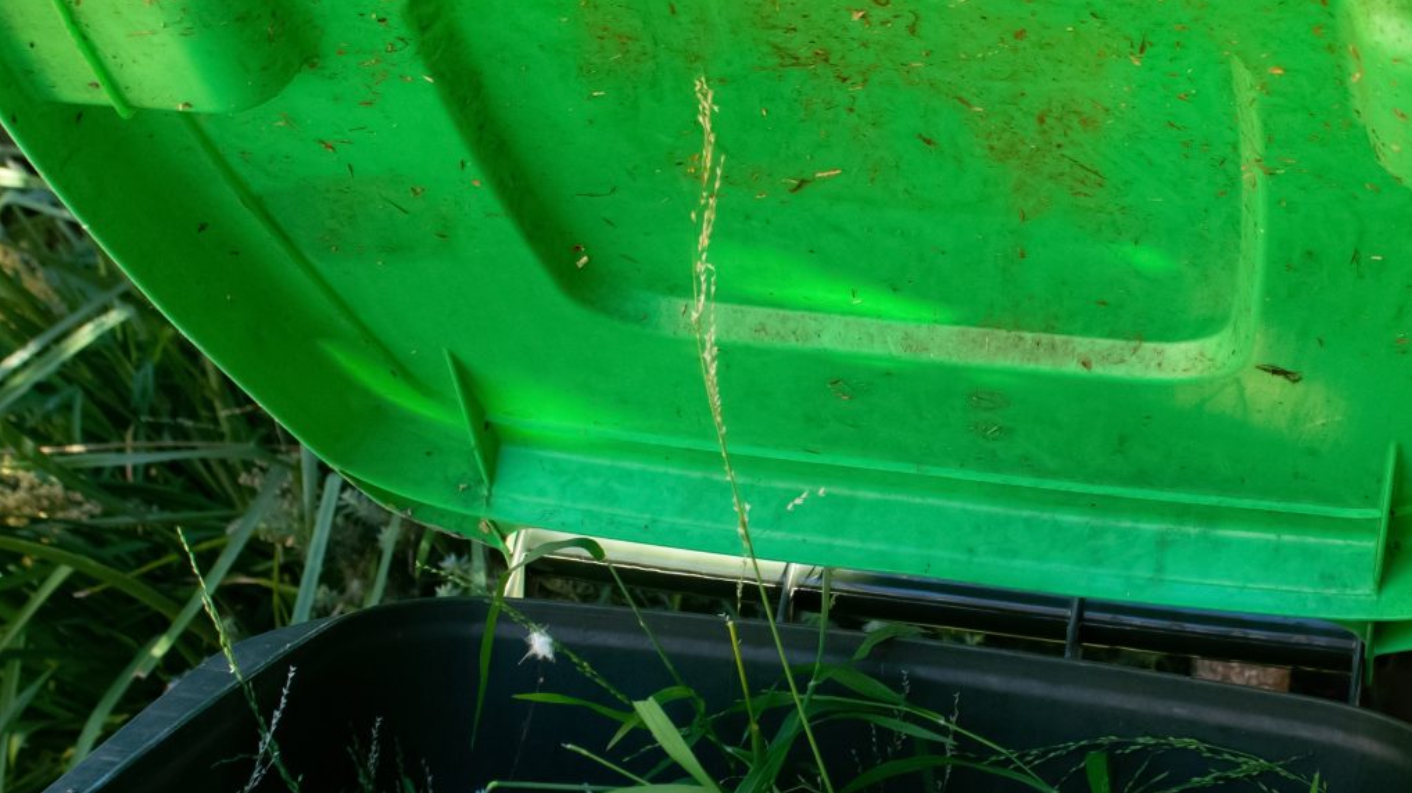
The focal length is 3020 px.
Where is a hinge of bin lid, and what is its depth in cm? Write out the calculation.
Pixel: (982, 612)
Edges: (506, 548), (1366, 661)
Span in pixels = √((1366 − 506)² + (661 − 548)²) = 867 px
Physical span ≈ 34.7 cm
Distance from the camera = focal length × physical span ÷ span in pixels = 3020 × 34.7 ÷ 867 = 120.9 cm
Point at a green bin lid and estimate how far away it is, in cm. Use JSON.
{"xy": [859, 179], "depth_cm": 102.4}
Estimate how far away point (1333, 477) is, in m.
1.129
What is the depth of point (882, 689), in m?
1.192
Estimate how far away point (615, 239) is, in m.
1.106
